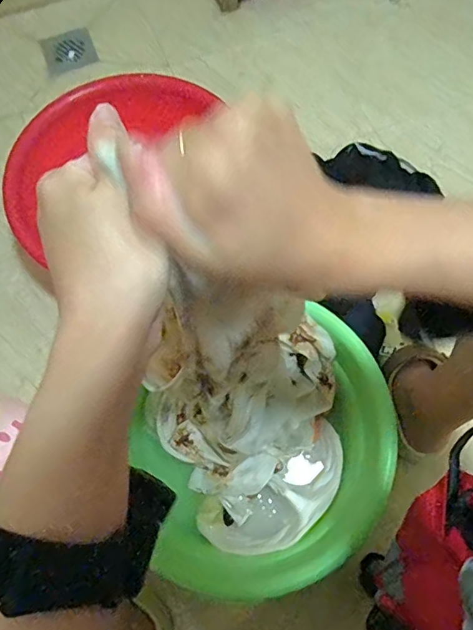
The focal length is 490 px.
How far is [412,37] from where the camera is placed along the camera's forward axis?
95.1cm

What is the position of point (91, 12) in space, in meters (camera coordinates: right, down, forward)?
(-0.282, -0.588, 0.958)

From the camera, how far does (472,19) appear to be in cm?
96.1

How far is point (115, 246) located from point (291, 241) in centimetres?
7.4

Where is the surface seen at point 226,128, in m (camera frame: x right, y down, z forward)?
(-0.004, -0.073, 0.192)

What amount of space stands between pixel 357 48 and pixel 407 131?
201mm

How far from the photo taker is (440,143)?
871 mm

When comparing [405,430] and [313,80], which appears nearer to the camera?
[405,430]

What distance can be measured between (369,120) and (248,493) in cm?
66.9

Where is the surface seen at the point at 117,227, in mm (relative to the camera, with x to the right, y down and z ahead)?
(-50, -36, 204)

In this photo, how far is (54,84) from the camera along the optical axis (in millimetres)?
925

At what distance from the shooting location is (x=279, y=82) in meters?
0.89

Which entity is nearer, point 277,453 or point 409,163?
point 277,453

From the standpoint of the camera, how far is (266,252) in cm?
20.4

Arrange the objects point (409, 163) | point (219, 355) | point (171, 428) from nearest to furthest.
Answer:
point (219, 355) → point (171, 428) → point (409, 163)

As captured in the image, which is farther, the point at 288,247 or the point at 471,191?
the point at 471,191

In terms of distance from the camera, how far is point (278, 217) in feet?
0.67

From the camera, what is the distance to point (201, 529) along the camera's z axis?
0.63 m

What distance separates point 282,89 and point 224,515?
2.357 feet

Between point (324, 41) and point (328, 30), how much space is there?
0.03m

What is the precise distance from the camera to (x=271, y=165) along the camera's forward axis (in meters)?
0.20

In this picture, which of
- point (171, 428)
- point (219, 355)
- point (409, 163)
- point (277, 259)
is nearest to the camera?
point (277, 259)

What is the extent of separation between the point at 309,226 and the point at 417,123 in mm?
798
